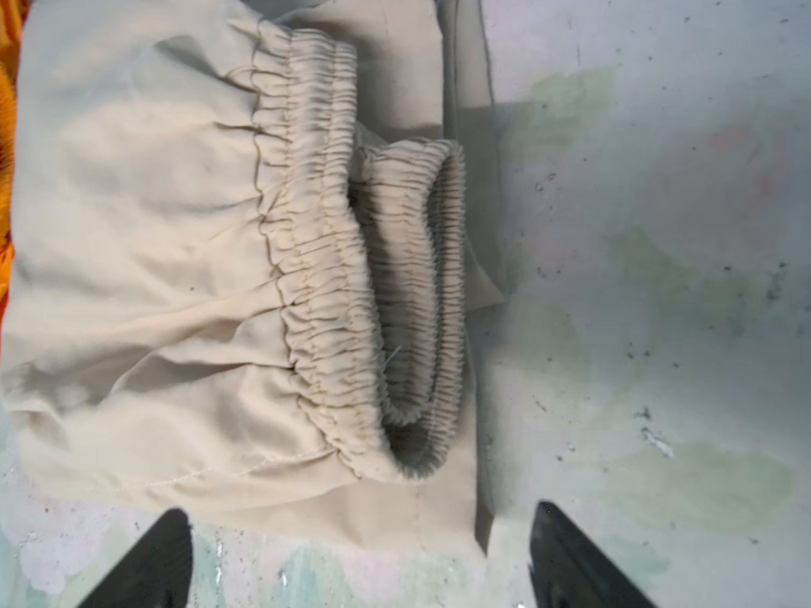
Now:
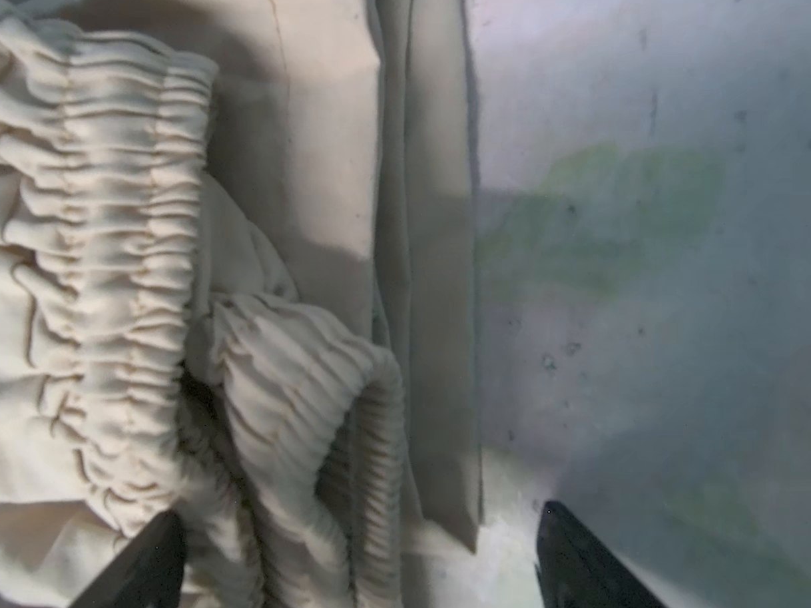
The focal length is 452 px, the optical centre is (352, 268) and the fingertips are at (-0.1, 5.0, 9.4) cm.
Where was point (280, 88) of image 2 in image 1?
[385, 61]
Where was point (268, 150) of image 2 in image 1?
[379, 89]
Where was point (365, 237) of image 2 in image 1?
[438, 119]
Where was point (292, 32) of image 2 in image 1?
[395, 32]
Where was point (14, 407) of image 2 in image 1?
[242, 211]
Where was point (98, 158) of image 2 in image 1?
[306, 78]
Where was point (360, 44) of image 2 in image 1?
[433, 29]
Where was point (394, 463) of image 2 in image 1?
[462, 211]
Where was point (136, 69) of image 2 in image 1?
[323, 42]
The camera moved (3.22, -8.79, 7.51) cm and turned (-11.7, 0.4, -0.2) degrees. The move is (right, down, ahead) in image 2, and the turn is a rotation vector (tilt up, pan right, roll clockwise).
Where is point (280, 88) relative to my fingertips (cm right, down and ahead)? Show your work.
Match in image 1: (385, 61)
Lens distortion: small, but non-square pixels can throw off triangulation
Depth by eye ≈ 10.8 cm
Right of the camera ≈ -1.7 cm
Down from the camera ≈ -4.0 cm
Offset = (right, down, depth) − fingertips = (-1.7, -4.0, 10.8) − (-0.1, 5.0, 9.4) = (-1.6, -9.0, 1.4) cm
Between the fingers? no
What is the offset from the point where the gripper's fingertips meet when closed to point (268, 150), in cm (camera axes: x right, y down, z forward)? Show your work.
Match in image 1: (379, 89)
Lens distortion: small, but non-square pixels can throw off triangulation
Depth by eye ≈ 11.0 cm
Right of the camera ≈ -2.0 cm
Down from the camera ≈ -2.7 cm
Offset = (right, down, depth) − fingertips = (-2.0, -2.7, 11.0) − (-0.1, 5.0, 9.4) = (-1.9, -7.7, 1.6) cm
Between the fingers? no
